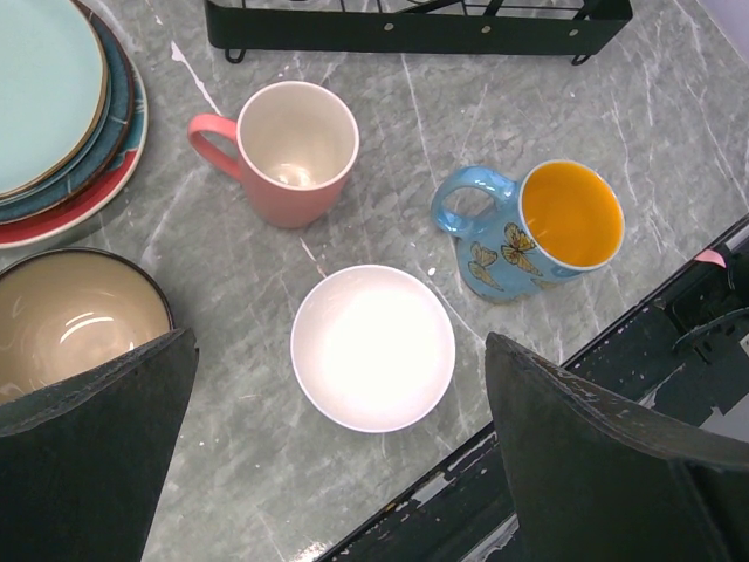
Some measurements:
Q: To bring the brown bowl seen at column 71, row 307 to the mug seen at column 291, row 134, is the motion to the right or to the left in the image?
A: Right.
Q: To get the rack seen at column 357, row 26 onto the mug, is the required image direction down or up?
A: Down.
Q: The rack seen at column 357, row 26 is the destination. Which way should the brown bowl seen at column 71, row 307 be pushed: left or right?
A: Right.
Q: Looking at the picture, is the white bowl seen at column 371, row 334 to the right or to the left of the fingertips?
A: Right.
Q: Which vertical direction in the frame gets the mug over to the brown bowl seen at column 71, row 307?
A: Down.
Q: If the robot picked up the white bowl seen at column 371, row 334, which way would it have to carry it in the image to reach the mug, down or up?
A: Up.
